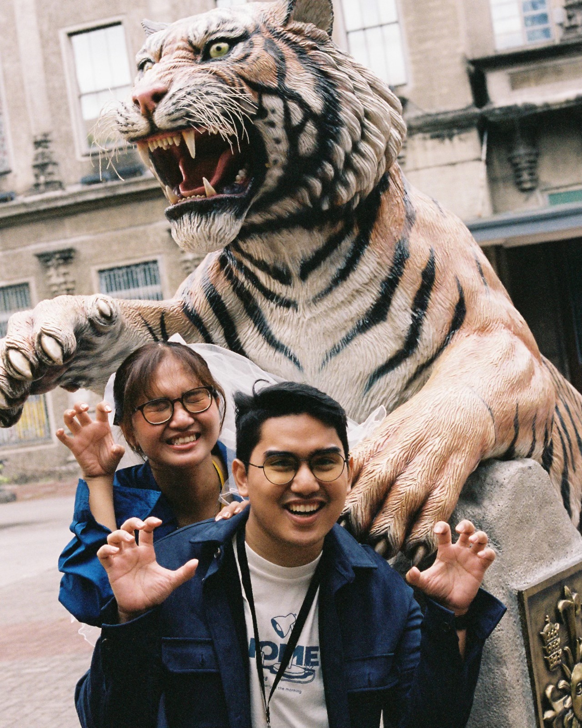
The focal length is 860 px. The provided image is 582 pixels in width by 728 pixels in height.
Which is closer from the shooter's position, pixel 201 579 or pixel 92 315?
pixel 201 579

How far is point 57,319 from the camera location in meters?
2.21

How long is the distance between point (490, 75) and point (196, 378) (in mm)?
11432

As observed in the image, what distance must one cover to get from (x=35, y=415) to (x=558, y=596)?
14281 mm

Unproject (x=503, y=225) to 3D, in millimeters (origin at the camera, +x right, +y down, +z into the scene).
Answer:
(2028, -1324, 8203)

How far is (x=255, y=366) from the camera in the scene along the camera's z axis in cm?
244

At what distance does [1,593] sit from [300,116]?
18.7 feet

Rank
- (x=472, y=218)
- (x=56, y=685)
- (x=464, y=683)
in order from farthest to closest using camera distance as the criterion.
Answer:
(x=472, y=218) > (x=56, y=685) > (x=464, y=683)

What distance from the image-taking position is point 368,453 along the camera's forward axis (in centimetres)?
193

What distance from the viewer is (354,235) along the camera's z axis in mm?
2338

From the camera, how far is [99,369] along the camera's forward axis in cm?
252

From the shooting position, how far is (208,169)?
7.02 feet

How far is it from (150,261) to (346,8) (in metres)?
5.17

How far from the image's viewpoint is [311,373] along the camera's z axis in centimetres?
239

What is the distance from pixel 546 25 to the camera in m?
12.3

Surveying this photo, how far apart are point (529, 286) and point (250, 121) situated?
28.1 ft

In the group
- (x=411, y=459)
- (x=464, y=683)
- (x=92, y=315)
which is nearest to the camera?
(x=464, y=683)

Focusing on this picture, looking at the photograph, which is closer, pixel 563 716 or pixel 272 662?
pixel 272 662

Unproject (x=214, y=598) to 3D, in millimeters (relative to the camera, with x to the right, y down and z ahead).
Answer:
(-141, 433, 1584)

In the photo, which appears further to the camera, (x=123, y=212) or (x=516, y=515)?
(x=123, y=212)

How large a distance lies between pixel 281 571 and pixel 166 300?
46.1 inches

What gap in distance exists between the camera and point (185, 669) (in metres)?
1.53

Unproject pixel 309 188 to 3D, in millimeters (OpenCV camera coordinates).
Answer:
(47, -450, 2195)
